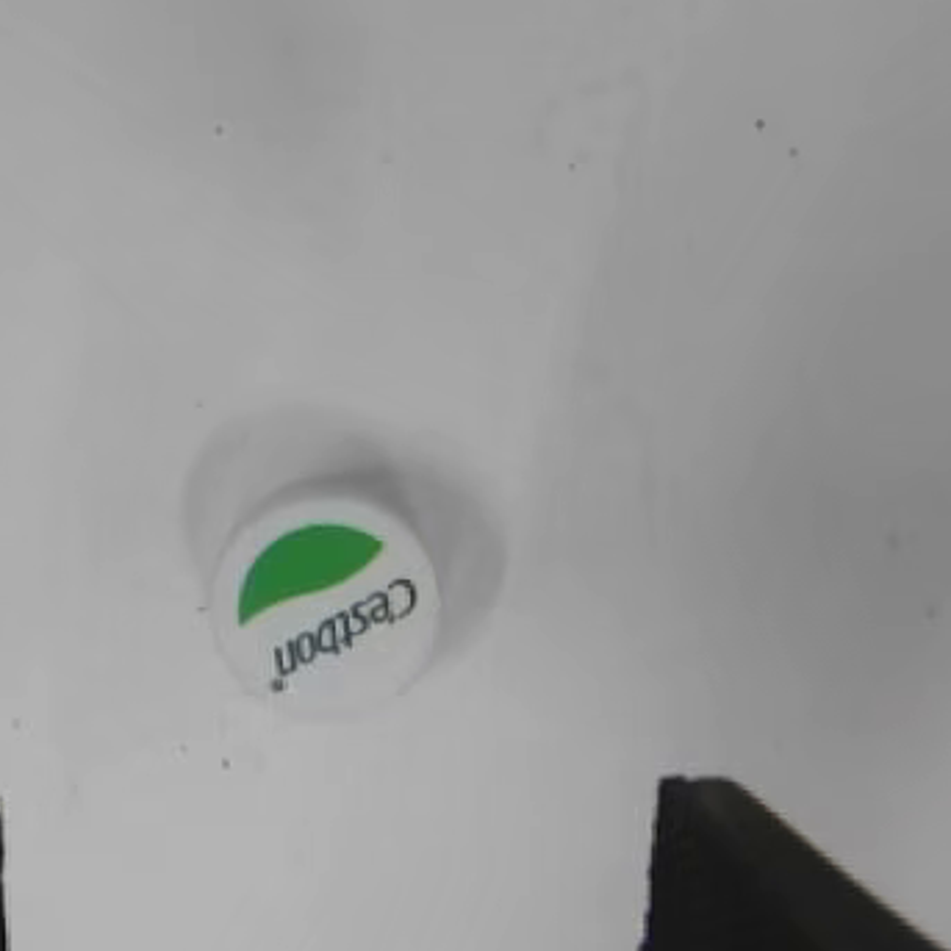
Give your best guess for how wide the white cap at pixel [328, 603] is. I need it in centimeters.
2.9 centimeters
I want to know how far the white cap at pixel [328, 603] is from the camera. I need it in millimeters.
172 millimeters
